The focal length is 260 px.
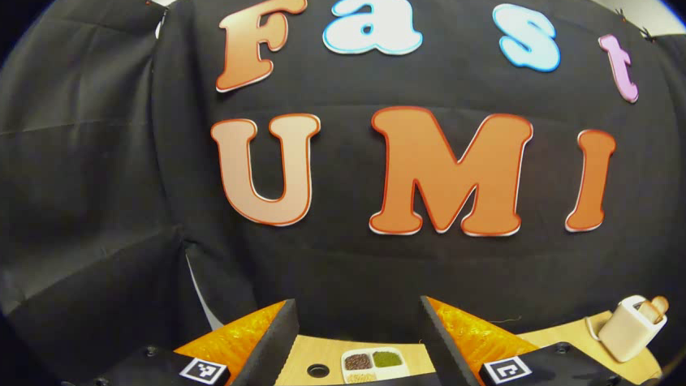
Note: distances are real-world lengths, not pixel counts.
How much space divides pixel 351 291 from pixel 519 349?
0.601 m

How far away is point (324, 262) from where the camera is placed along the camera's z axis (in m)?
0.627

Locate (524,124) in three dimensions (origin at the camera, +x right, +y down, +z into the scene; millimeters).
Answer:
(400, -174, 452)

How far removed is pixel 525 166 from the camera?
1.550 ft

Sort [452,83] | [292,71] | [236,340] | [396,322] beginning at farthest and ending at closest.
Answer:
[396,322]
[292,71]
[452,83]
[236,340]

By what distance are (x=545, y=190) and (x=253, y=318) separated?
63.2 centimetres

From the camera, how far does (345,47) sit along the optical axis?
0.508 m

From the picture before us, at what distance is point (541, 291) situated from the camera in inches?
20.11

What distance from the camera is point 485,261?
53.5 cm

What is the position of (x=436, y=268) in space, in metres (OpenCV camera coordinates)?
(0.221, 0.204, 0.565)

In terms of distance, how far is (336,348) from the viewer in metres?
0.607

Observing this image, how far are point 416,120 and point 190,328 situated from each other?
1.070 meters

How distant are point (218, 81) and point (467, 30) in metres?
0.642

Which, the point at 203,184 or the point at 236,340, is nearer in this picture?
the point at 236,340

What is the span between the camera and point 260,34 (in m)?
0.534

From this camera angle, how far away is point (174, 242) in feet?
2.283

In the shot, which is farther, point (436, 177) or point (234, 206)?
point (234, 206)
